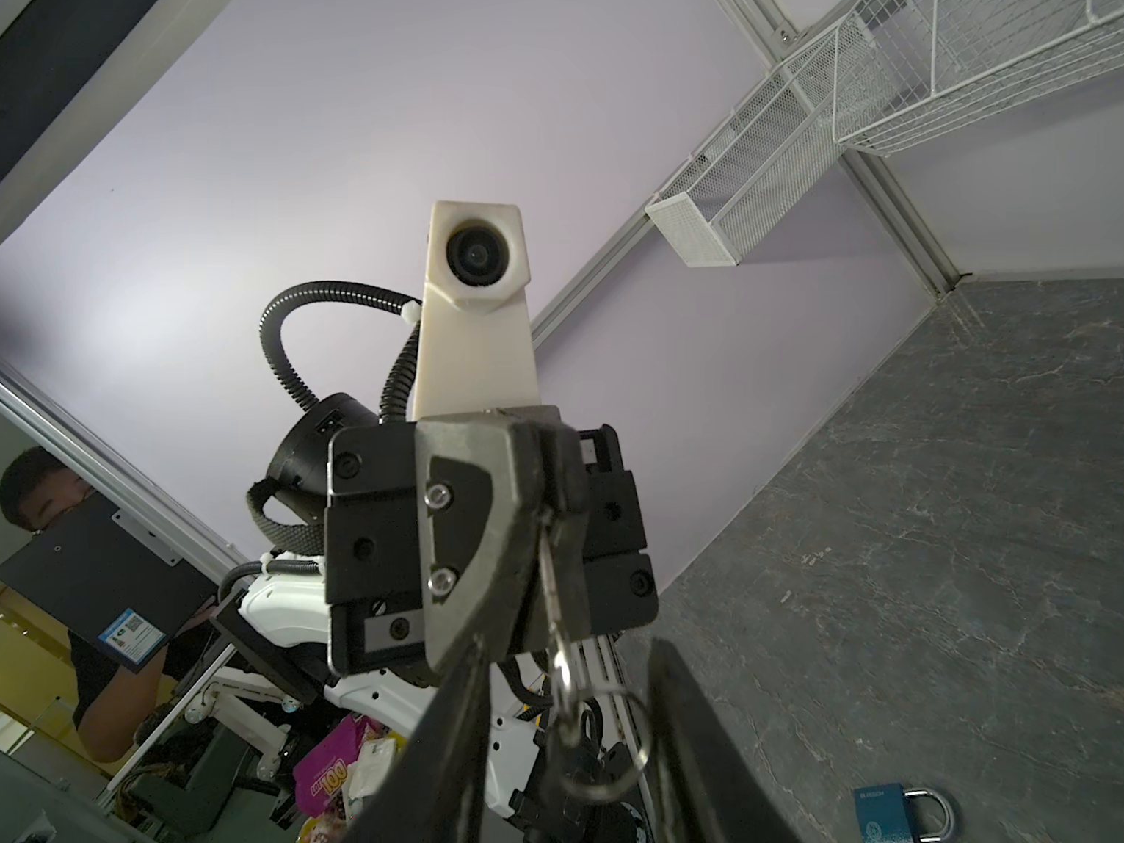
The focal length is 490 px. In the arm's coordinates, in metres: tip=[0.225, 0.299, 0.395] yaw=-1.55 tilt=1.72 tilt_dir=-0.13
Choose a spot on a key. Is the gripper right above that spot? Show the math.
Key: pixel (553, 572)
Going straight down, the gripper lands at: (561, 667)
Error right in the picture ~ 0.010 m
Error up in the picture ~ 0.006 m
Picture right, in the arm's axes = (cos(yaw), sin(yaw)) = (cos(-1.55), sin(-1.55)) = (0.021, -1.000)
Picture up, in the arm's axes = (-sin(yaw), cos(yaw)) = (1.000, 0.021)
Move = error right * picture right + error up * picture up = 0.010 * (0.021, -1.000) + 0.006 * (1.000, 0.021) = (0.006, -0.010) m
New position = tip + move = (0.225, 0.299) + (0.006, -0.010) = (0.231, 0.289) m
Distance to move = sqrt(0.006**2 + (-0.010)**2) = 0.012 m
Lined up (within 0.02 m)? 0.012 < 0.02, so yes
